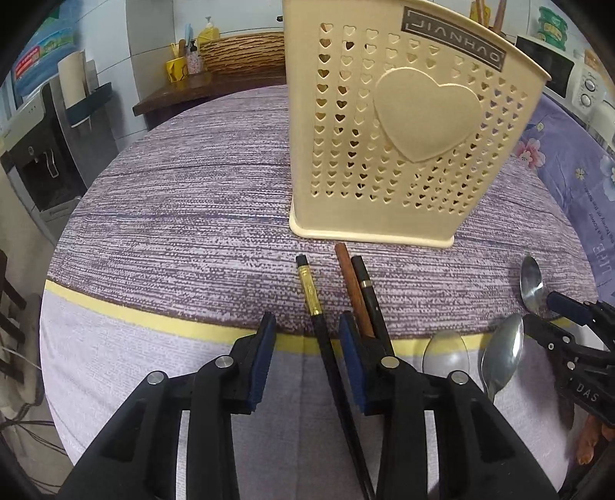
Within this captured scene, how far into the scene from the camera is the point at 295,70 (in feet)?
0.247

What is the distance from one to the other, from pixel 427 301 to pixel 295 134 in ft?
0.417

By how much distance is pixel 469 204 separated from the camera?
0.129m

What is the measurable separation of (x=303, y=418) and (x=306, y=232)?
11.7 cm

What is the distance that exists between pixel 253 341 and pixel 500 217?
0.894 feet

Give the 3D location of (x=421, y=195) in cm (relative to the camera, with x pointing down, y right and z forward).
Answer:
(-3.9, 7.0, 13.1)

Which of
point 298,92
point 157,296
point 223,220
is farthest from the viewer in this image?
point 223,220

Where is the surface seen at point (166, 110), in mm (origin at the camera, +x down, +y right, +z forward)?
(-465, -447, 535)

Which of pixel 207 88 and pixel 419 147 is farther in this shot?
pixel 207 88

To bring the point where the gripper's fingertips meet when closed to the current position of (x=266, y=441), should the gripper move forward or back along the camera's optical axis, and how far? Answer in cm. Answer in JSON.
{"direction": "back", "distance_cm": 4.1}

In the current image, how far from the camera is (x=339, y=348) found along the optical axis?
12.2 cm

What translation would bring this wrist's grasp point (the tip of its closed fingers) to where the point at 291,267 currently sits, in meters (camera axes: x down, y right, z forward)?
(-0.029, -0.010, 0.020)

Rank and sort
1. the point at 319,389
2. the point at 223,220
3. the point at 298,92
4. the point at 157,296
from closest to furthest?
the point at 298,92, the point at 319,389, the point at 157,296, the point at 223,220

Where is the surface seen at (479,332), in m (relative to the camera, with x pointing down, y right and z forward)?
(0.051, 0.117, 0.125)

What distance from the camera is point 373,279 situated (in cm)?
14.8

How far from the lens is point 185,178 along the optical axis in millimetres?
205

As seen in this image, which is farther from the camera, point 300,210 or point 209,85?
point 209,85

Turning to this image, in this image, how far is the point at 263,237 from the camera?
0.163 meters

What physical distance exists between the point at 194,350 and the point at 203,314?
0.023 m

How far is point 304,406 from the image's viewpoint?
0.102m

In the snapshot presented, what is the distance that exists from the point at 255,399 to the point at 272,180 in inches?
7.05

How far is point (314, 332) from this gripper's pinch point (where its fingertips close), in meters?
0.009

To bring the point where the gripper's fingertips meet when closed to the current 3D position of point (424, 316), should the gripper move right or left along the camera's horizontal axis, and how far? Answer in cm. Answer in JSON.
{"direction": "right", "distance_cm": 7.4}

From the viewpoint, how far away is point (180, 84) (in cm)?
55.7

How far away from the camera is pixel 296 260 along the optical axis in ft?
0.496
